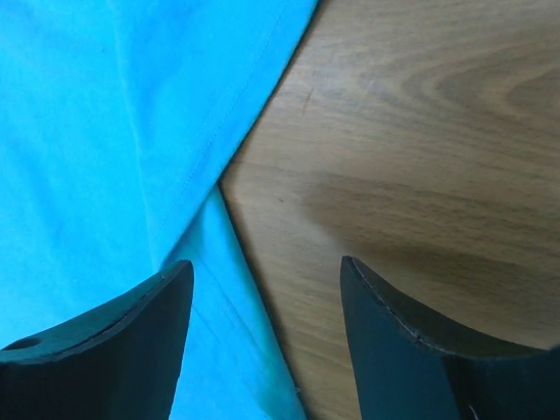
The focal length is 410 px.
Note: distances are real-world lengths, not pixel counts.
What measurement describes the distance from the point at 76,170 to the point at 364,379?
0.700ft

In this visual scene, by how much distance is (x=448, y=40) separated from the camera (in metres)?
0.133

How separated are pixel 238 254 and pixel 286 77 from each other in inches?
3.35

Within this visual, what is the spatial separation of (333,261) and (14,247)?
0.837ft

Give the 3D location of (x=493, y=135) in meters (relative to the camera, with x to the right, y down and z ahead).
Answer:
(0.071, -0.025, 0.133)

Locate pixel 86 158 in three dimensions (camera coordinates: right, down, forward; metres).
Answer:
(-0.115, -0.030, 0.240)

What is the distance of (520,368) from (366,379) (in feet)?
0.234

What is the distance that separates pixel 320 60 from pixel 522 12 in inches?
2.65

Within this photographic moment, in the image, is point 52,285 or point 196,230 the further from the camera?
point 52,285

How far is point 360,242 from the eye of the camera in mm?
166

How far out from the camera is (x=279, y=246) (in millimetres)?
187

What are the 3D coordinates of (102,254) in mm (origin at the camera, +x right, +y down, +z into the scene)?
(-112, 28, 253)

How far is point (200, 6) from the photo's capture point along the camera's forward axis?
0.174 meters

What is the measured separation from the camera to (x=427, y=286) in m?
0.157

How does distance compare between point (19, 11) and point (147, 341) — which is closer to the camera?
point (147, 341)

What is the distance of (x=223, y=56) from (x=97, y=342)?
0.135 meters

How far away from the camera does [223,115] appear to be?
0.182 metres

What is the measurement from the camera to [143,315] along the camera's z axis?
95mm

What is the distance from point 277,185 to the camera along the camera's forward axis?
179 millimetres

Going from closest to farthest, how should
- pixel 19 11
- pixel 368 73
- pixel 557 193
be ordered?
pixel 557 193
pixel 368 73
pixel 19 11

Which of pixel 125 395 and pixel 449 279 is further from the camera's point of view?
pixel 449 279

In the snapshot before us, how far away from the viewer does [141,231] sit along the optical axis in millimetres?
229

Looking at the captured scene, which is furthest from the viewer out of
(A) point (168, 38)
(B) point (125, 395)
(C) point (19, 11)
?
(C) point (19, 11)
